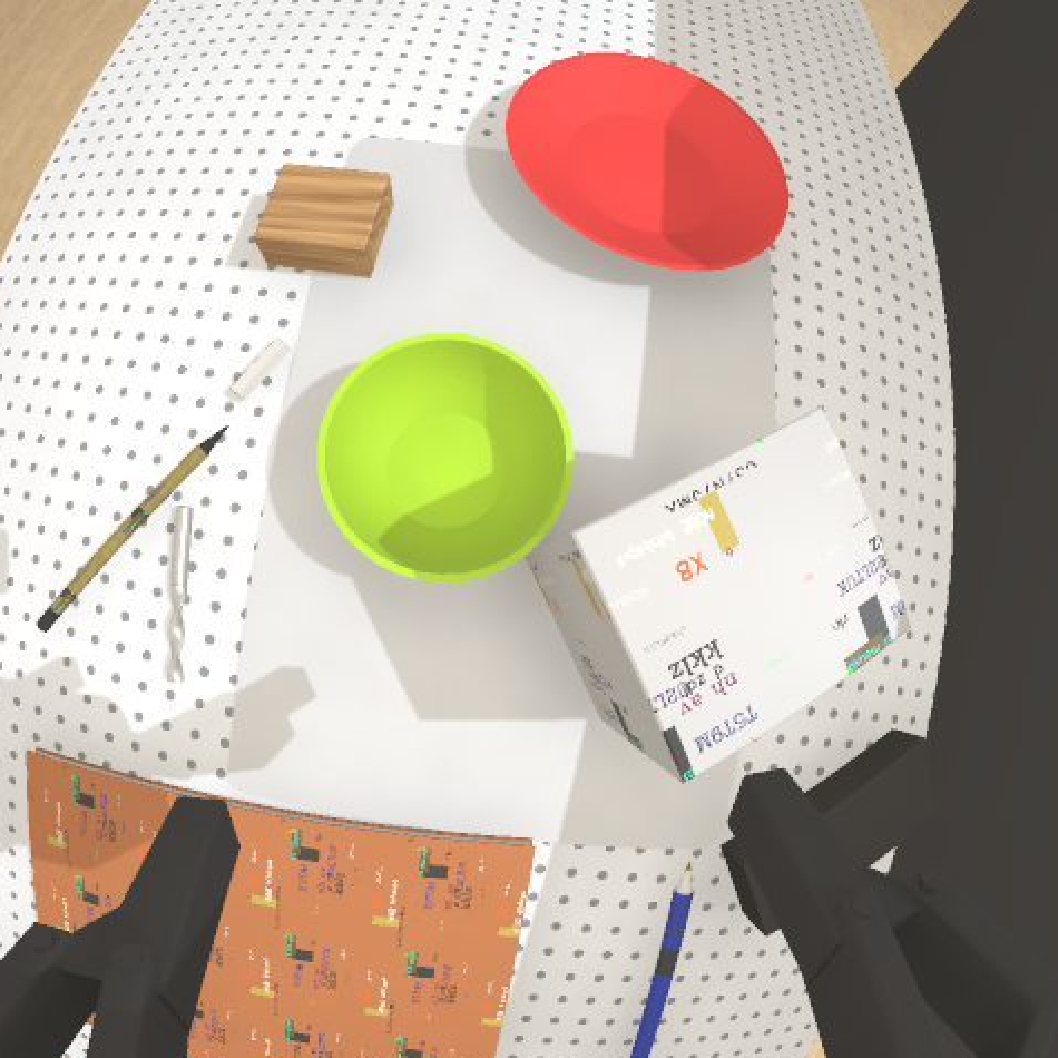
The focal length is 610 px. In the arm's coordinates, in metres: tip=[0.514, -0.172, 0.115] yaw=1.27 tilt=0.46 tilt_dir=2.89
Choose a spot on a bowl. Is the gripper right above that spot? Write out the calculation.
Bowl: pixel (444, 457)
Where the gripper would land: (465, 694)
Gap right in the picture ≈ -0.006 m
Gap up in the picture ≈ 0.099 m
Picture right, in the arm's axes = (cos(yaw), sin(yaw)) = (cos(1.27), sin(1.27)) = (0.296, 0.955)
Picture up, in the arm's axes = (-sin(yaw), cos(yaw)) = (-0.955, 0.296)
Move = gap right × picture right + gap up × picture up = -0.006 × (0.296, 0.955) + 0.099 × (-0.955, 0.296) = (-0.096, 0.024) m
Goal = tip + move = (0.514, -0.172) + (-0.096, 0.024) = (0.418, -0.148) m
Distance to move = √((-0.096)² + 0.024²) = 0.099 m
Lined up (within 0.02 m)? 0.099 ≥ 0.02, so no
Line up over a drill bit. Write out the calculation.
Drill bit: pixel (179, 589)
Where the gripper would land: (465, 694)
Gap right in the picture ≈ -0.123 m
Gap up in the picture ≈ 0.046 m
Picture right, in the arm's axes = (cos(yaw), sin(yaw)) = (cos(1.27), sin(1.27)) = (0.296, 0.955)
Picture up, in the arm's axes = (-sin(yaw), cos(yaw)) = (-0.955, 0.296)
Move = gap right × picture right + gap up × picture up = -0.123 × (0.296, 0.955) + 0.046 × (-0.955, 0.296) = (-0.080, -0.104) m
Goal = tip + move = (0.514, -0.172) + (-0.080, -0.104) = (0.434, -0.276) m
Distance to move = √((-0.080)² + (-0.104)²) = 0.131 m
Lined up to begin with (within 0.02 m)? 0.131 ≥ 0.02, so no
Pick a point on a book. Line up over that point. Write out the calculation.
Book: pixel (306, 923)
Where the gripper would land: (465, 694)
Gap right in the picture ≈ -0.073 m
Gap up in the picture ≈ -0.105 m
Picture right, in the arm's axes = (cos(yaw), sin(yaw)) = (cos(1.27), sin(1.27)) = (0.296, 0.955)
Picture up, in the arm's axes = (-sin(yaw), cos(yaw)) = (-0.955, 0.296)
Move = gap right × picture right + gap up × picture up = -0.073 × (0.296, 0.955) + (-0.105) × (-0.955, 0.296) = (0.079, -0.101) m
Goal = tip + move = (0.514, -0.172) + (0.079, -0.101) = (0.593, -0.273) m
Distance to move = √(0.079² + (-0.101)²) = 0.128 m
Lined up to begin with (within 0.02 m)? 0.128 ≥ 0.02, so no
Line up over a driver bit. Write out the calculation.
Driver bit: pixel (259, 368)
Where the gripper would land: (465, 694)
Gap right in the picture ≈ -0.087 m
Gap up in the picture ≈ 0.142 m
Picture right, in the arm's axes = (cos(yaw), sin(yaw)) = (cos(1.27), sin(1.27)) = (0.296, 0.955)
Picture up, in the arm's axes = (-sin(yaw), cos(yaw)) = (-0.955, 0.296)
Move = gap right × picture right + gap up × picture up = -0.087 × (0.296, 0.955) + 0.142 × (-0.955, 0.296) = (-0.161, -0.041) m
Goal = tip + move = (0.514, -0.172) + (-0.161, -0.041) = (0.353, -0.213) m
Distance to move = √((-0.161)² + (-0.041)²) = 0.166 m
Lined up to begin with (within 0.02 m)? 0.166 ≥ 0.02, so no
